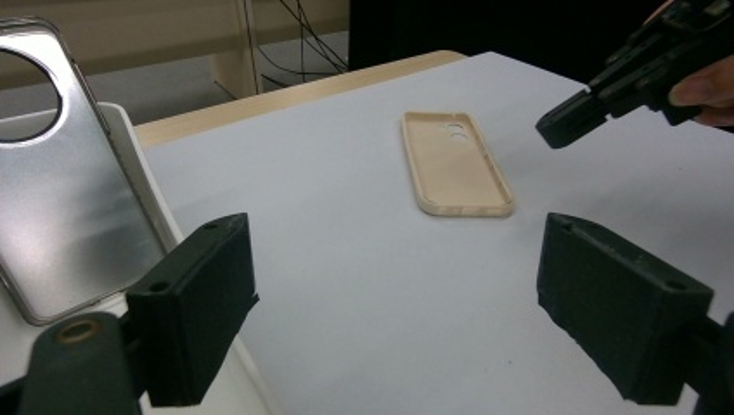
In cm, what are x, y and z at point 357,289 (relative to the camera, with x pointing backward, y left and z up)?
(-25.1, 0.6, -5.4)

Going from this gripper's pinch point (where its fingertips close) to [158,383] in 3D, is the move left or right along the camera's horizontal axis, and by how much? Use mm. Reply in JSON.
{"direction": "left", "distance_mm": 47}

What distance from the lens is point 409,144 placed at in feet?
1.255

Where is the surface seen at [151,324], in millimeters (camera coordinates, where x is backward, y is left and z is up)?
(-64, 37, -20)

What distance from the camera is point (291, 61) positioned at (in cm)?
226.6

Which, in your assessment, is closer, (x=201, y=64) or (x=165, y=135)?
(x=165, y=135)

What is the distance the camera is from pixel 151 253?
0.246 meters

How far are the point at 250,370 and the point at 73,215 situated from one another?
0.187 m

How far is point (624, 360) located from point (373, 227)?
23.0cm

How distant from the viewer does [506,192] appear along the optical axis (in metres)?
0.330

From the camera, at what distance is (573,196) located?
1.122 ft

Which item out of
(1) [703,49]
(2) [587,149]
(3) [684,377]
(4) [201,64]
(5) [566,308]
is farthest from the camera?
(4) [201,64]

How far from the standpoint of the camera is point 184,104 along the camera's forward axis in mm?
1931

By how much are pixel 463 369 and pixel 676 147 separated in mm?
388

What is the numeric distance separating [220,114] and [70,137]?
0.881 feet

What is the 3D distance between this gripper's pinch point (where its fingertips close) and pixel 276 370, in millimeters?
137

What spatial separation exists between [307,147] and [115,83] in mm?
2263

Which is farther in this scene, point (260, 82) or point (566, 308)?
point (260, 82)

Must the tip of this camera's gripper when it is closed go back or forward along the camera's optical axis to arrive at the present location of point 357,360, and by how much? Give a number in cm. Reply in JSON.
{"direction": "forward", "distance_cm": 10.0}

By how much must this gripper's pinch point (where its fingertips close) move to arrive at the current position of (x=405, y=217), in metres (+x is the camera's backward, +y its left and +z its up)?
(-0.196, -0.023, 0.000)

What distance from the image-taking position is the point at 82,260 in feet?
0.745

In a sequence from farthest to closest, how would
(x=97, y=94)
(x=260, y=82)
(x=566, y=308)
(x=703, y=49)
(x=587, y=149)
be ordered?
(x=97, y=94) → (x=260, y=82) → (x=587, y=149) → (x=703, y=49) → (x=566, y=308)

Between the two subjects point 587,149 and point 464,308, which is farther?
point 587,149

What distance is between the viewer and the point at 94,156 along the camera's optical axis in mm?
229

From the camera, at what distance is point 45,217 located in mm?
218

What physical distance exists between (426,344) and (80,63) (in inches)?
65.45

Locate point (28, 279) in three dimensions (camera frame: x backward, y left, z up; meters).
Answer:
(-0.214, 0.194, -0.041)
